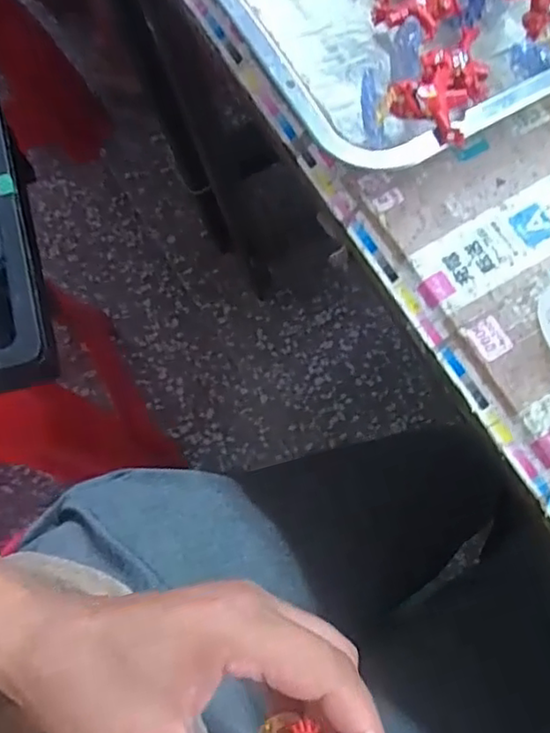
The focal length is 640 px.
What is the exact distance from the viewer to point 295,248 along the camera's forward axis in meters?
1.089

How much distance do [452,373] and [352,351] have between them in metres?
0.744

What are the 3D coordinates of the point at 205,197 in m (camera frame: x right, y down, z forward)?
(-0.109, -0.293, 1.180)

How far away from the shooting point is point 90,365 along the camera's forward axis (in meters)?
1.116

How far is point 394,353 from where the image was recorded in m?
1.037

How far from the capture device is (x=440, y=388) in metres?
0.993

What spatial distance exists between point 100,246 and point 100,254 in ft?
0.049

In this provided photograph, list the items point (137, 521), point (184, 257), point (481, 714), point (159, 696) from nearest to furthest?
point (159, 696) → point (137, 521) → point (481, 714) → point (184, 257)

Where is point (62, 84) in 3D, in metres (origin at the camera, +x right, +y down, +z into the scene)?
(-0.378, -0.520, 1.305)

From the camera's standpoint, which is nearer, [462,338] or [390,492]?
[462,338]

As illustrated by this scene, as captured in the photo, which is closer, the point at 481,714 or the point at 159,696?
the point at 159,696

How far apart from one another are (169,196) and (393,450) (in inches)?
31.38

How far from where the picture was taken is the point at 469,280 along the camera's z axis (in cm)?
30.8

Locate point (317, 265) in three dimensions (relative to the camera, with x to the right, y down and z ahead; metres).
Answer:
(0.080, -0.164, 1.072)

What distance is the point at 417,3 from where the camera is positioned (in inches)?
12.92

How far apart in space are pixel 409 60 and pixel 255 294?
2.620ft

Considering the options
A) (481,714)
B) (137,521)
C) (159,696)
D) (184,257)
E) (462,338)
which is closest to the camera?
(159,696)

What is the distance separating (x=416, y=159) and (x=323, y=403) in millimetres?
738

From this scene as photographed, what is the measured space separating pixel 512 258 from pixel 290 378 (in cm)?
74.9

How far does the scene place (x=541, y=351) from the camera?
29.3cm

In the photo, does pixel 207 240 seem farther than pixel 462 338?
Yes

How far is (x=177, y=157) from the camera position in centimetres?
121.3

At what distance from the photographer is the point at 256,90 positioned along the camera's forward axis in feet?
1.209
